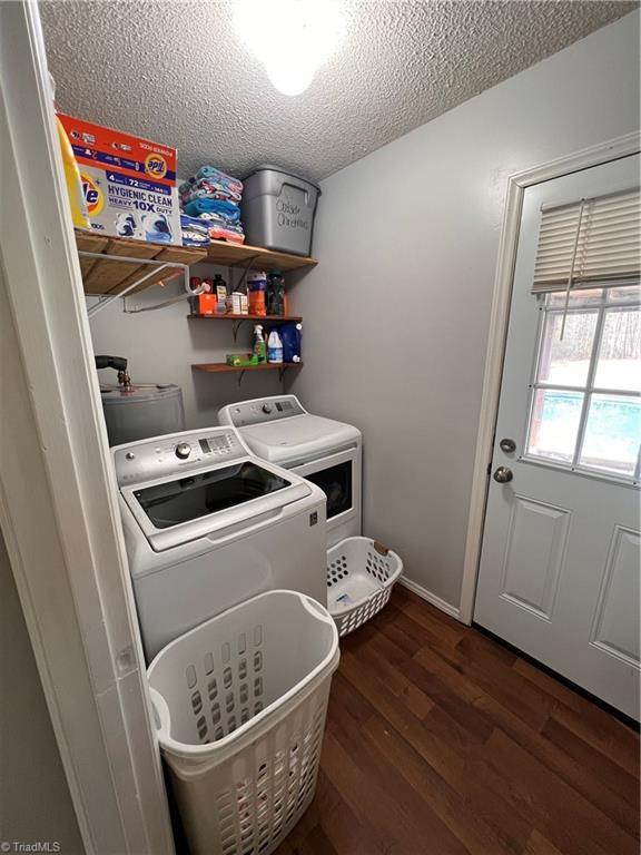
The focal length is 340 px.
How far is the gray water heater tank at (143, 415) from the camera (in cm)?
156.1
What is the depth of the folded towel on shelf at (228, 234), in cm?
178.5
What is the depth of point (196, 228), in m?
1.663
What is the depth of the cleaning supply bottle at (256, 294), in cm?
213.9
